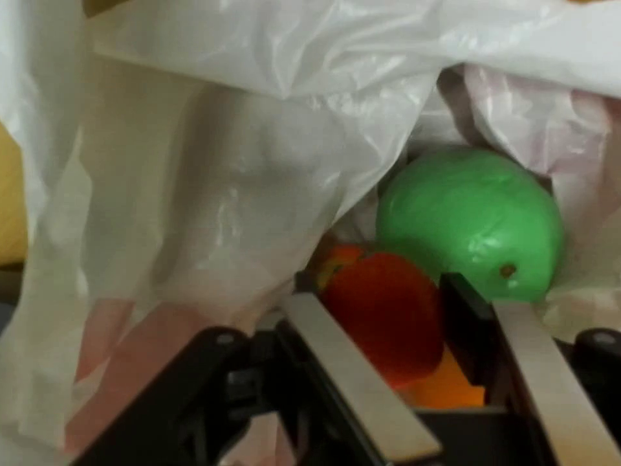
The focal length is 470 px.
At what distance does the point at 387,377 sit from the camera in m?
0.139

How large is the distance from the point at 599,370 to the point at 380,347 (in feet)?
0.177

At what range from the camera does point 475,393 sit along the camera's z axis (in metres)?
0.171

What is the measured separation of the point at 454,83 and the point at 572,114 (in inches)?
2.28

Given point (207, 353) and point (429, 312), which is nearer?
point (207, 353)

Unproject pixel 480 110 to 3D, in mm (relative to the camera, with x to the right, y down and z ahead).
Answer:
(81, -58, 228)

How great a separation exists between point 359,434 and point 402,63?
14.1cm

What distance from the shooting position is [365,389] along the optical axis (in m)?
0.092

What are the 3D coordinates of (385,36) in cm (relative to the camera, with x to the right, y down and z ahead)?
(2.6, -6.8, 16.6)

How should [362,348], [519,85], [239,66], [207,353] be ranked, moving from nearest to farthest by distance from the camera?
[207,353] → [362,348] → [239,66] → [519,85]

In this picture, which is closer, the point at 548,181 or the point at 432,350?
the point at 432,350

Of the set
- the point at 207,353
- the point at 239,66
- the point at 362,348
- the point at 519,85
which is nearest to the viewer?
the point at 207,353

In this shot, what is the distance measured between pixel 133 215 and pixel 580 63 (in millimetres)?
171

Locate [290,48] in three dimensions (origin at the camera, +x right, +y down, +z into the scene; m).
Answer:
(-0.007, -0.063, 0.162)

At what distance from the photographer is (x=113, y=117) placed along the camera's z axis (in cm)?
15.9

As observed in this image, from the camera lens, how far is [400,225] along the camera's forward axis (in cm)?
20.4

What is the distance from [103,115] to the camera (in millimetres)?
157

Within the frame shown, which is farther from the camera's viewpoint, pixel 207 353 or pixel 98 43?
pixel 98 43

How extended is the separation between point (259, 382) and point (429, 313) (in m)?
0.058

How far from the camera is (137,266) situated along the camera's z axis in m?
0.180

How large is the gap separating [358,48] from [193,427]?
135 millimetres

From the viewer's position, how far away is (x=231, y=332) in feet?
0.384

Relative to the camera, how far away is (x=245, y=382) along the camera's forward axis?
112mm
